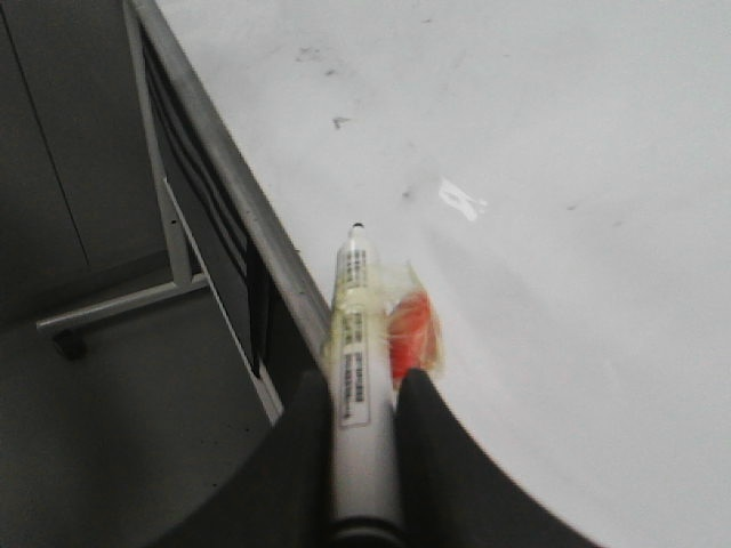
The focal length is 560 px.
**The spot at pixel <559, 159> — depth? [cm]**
23.4

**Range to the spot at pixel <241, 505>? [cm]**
6.8

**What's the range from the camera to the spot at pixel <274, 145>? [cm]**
33.9

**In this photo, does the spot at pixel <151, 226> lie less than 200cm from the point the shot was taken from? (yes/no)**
yes

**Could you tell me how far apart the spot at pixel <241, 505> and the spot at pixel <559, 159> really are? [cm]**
20.4

